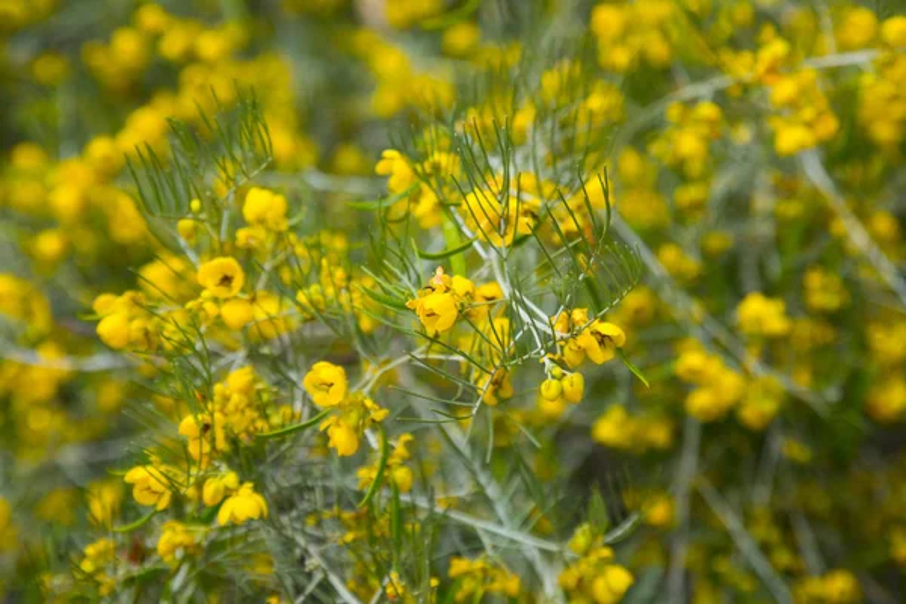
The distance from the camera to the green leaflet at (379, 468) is 423 mm.
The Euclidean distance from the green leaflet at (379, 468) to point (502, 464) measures 134 mm.
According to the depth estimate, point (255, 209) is 471 mm from the camera.
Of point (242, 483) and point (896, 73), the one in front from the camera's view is point (242, 483).
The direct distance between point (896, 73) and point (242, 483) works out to 329 mm.
